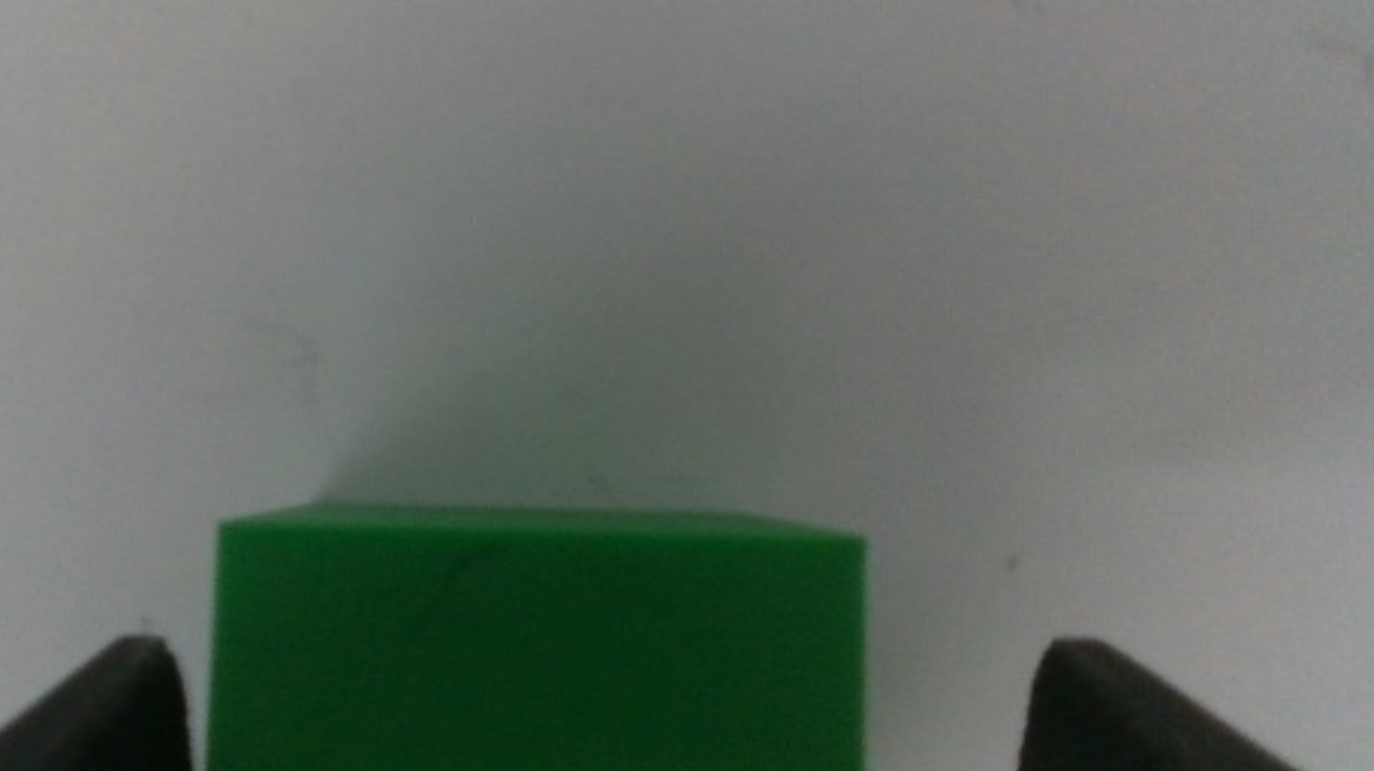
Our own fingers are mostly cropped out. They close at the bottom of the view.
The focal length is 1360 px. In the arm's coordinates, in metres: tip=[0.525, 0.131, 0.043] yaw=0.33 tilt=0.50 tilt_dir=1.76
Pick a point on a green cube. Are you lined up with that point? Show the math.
Green cube: at (543, 721)
Spot straight below the gripper: (591, 762)
Gap right in the picture ≈ -0.006 m
Gap up in the picture ≈ 0.005 m
Picture right, in the arm's axes = (cos(yaw), sin(yaw)) = (cos(0.33), sin(0.33)) = (0.946, 0.324)
Picture up, in the arm's axes = (-sin(yaw), cos(yaw)) = (-0.324, 0.946)
Move = gap right · picture right + gap up · picture up = -0.006 · (0.946, 0.324) + 0.005 · (-0.324, 0.946) = (-0.007, 0.003) m
Goal = tip + move = (0.525, 0.131) + (-0.007, 0.003) = (0.518, 0.134) m
Length of the move = √((-0.007)² + 0.003²) = 0.008 m
Lined up (within 0.02 m)? 0.008 < 0.02, so yes
